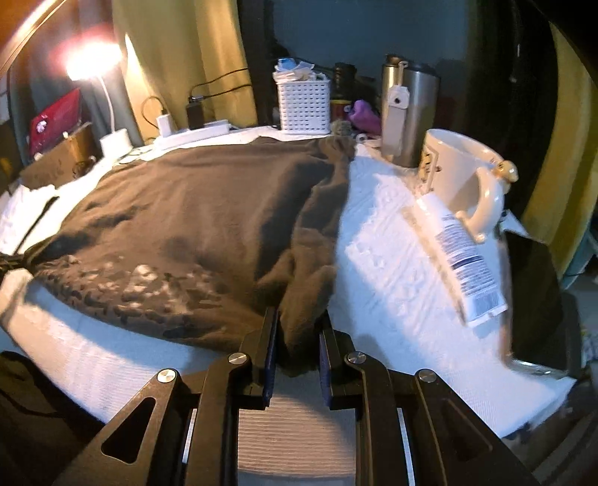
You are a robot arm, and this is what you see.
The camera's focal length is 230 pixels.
Give an estimate of the distance between the white basket at pixel column 304, row 106 and the white table cover at pixel column 392, row 262. Reply in plain English.
Straight-line distance, the white basket at pixel column 304, row 106 to the white table cover at pixel column 392, row 262: 35.9 centimetres.
How far off is the white basket at pixel column 304, row 106 from whoever took this picture? Use a full sentence.
The distance from the camera to the white basket at pixel column 304, row 106 is 37.4 centimetres.
Depth comparison between the cream mug at pixel column 459, row 175 and the white tube at pixel column 462, row 258: which is farther? Use a full sentence.
Comparing the cream mug at pixel column 459, row 175 with the white tube at pixel column 462, row 258, the object at greater depth is the cream mug.
The steel tumbler at pixel column 411, row 112 — depth? Use a full sentence.
The scene depth at the steel tumbler at pixel column 411, row 112 is 22.9 centimetres.
